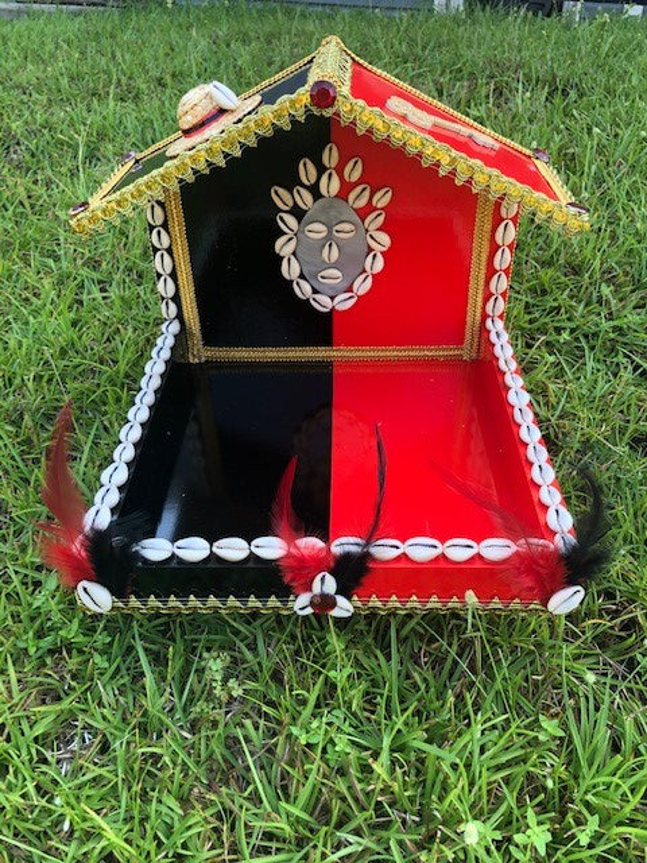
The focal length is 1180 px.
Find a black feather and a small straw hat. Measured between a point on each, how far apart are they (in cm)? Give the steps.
Black feather: pixel (361, 557), depth ≈ 67.8 cm
Small straw hat: pixel (208, 113), depth ≈ 74.3 cm
Difference across the image ≈ 28.8 cm
Depth difference = 74.3 − 67.8 = 6.5 cm
Straight-line distance = √(difference across the image² + depth difference²) = √(28.8² + 6.5²) = 29.5 cm
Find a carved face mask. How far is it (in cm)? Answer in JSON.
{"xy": [332, 232], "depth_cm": 82.8}
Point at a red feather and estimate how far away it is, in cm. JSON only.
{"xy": [64, 510], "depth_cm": 70.8}
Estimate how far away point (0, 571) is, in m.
0.825
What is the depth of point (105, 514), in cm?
69.9
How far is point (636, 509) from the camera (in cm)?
84.5
